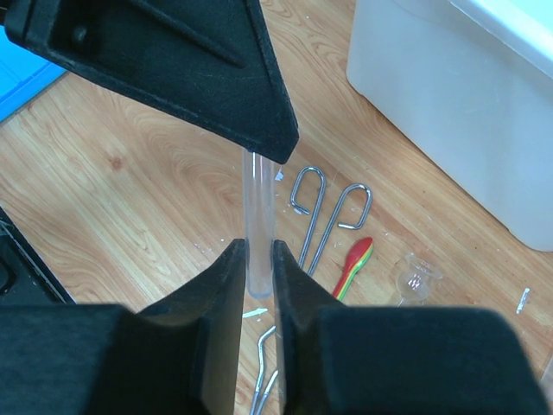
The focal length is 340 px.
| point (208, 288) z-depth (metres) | 0.090 |
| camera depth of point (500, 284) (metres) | 0.308 |
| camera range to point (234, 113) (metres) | 0.111 |
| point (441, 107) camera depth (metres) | 0.273 |
